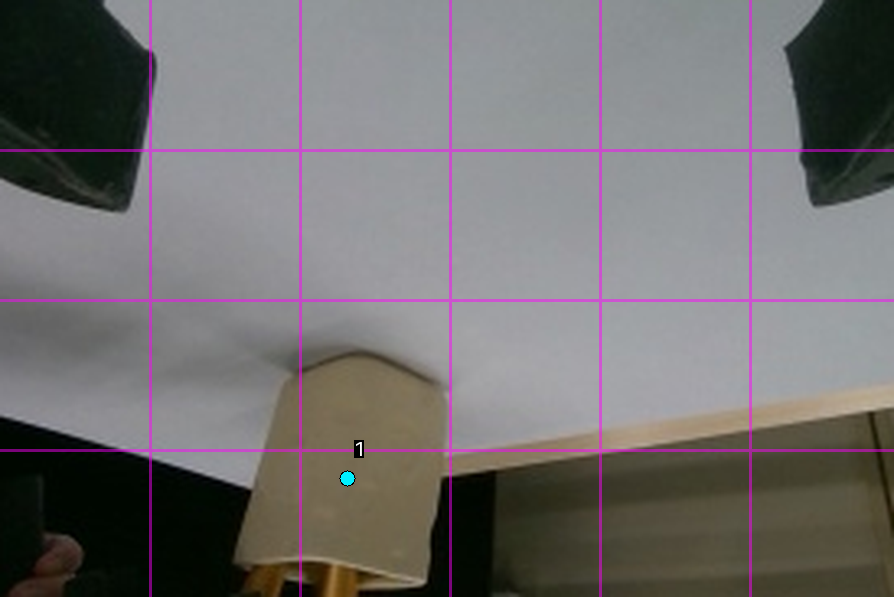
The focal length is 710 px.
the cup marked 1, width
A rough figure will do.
0.09 m

